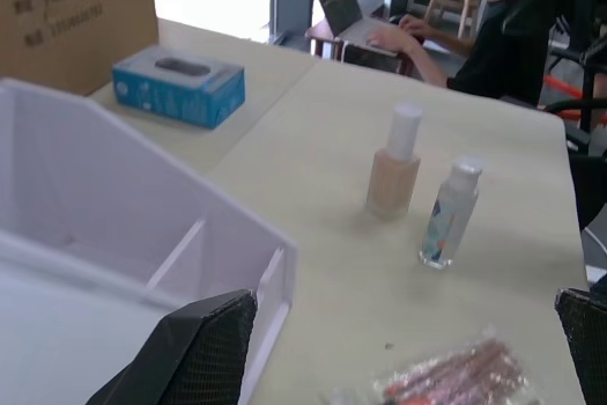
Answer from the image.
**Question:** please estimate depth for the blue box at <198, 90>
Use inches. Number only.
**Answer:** 19.3

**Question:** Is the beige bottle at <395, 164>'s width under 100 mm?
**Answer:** Yes

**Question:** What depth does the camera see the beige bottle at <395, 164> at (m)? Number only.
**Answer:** 0.415

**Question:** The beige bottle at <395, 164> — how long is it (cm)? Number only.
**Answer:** 10.8

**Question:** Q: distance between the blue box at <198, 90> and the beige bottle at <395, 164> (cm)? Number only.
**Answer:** 24.0

